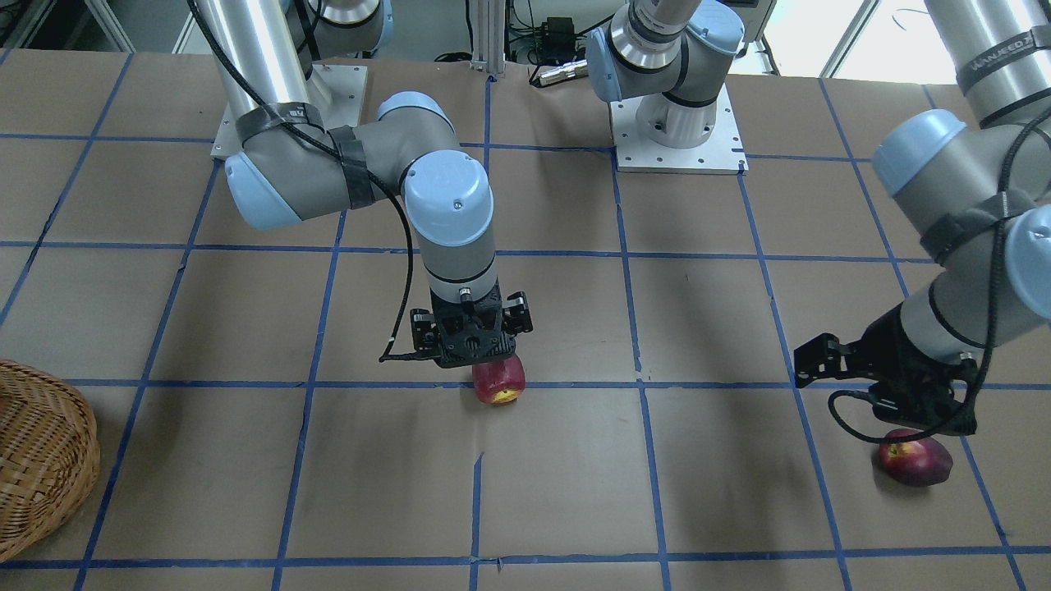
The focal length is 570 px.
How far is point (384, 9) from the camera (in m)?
0.951
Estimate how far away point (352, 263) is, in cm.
94.8
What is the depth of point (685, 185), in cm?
106.4
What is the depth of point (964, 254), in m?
0.459
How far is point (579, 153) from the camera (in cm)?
109.0
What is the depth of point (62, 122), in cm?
107.9
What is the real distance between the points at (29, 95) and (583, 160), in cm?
107.1
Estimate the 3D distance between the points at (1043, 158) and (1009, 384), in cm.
59.1
